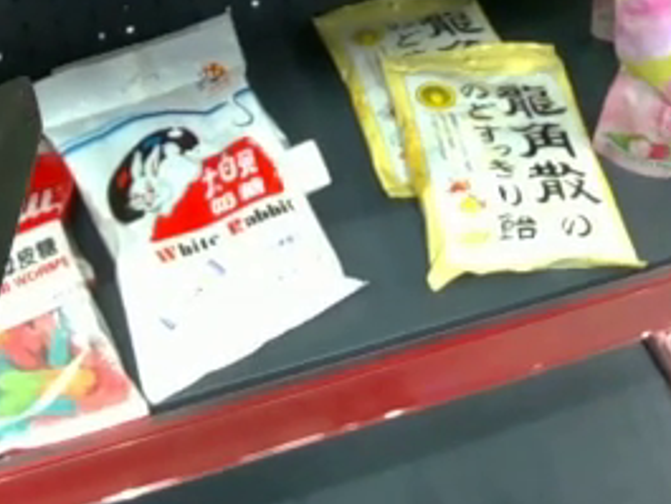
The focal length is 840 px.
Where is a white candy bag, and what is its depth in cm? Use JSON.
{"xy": [160, 127], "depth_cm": 51.7}
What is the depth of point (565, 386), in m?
0.859
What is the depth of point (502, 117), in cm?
55.6
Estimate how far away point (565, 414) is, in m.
0.841
